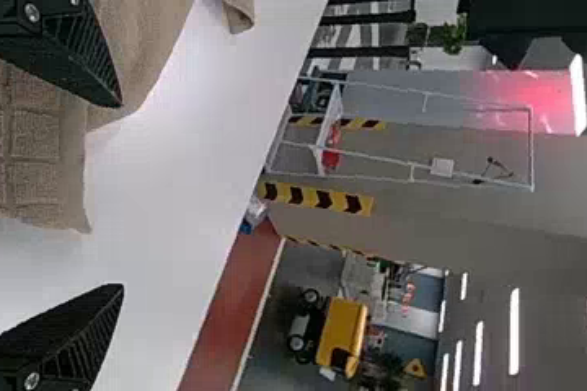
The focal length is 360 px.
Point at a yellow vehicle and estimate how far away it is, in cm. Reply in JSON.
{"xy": [328, 325], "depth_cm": 381.2}
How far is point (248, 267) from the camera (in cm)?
262.6
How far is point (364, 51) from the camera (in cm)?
218.9
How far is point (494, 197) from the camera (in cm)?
198.4
